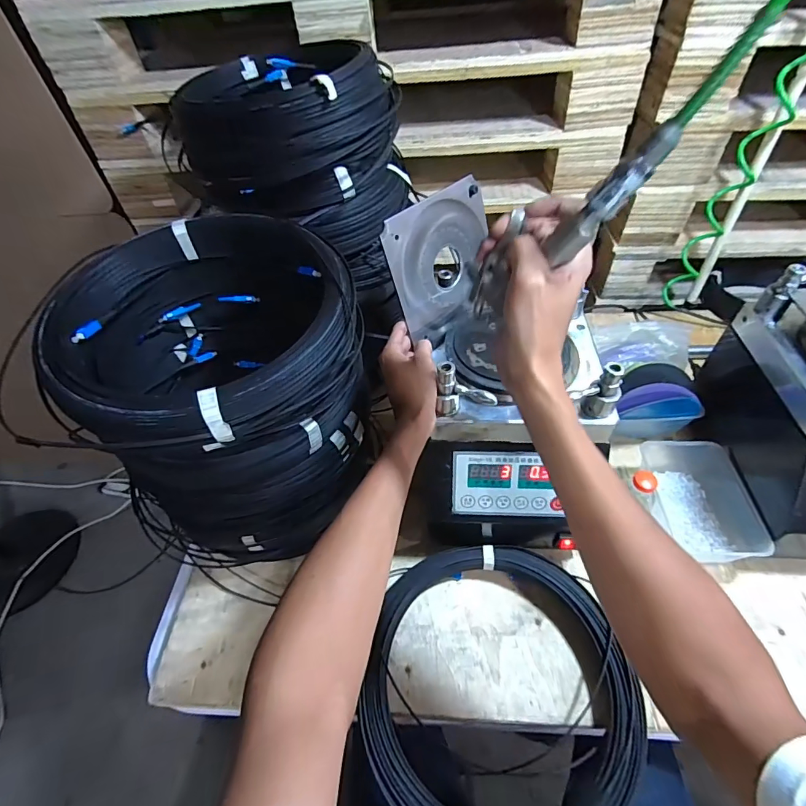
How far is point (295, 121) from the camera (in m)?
0.579
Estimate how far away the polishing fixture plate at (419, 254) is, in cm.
54.4
